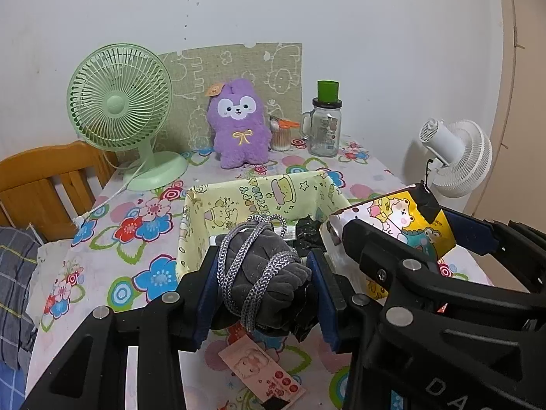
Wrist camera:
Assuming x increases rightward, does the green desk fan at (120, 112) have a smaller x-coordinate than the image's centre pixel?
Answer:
yes
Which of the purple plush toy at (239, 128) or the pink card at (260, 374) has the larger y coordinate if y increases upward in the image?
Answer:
the purple plush toy
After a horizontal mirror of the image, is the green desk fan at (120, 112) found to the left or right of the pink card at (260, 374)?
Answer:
right
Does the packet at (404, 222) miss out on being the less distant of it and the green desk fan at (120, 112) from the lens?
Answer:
no
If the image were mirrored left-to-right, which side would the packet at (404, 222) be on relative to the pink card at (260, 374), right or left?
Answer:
left
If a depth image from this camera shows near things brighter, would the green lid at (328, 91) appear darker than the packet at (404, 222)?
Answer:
yes
